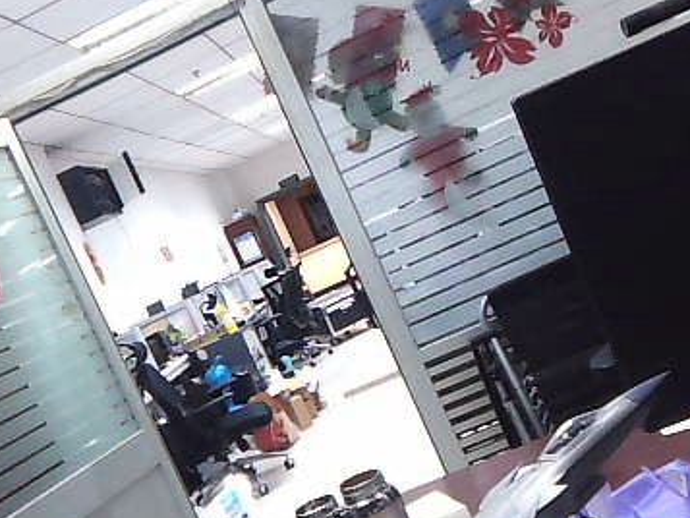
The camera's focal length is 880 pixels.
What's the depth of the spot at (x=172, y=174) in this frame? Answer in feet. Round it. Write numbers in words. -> Twenty feet
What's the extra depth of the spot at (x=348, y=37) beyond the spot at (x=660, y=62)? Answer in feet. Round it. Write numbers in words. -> Six feet
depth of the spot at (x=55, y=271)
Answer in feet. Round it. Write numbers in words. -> Nine feet
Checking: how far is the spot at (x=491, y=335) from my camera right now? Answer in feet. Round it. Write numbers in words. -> Nine feet
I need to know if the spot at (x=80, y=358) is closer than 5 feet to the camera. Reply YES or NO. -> NO
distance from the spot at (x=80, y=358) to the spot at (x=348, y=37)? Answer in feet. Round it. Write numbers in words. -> Four feet
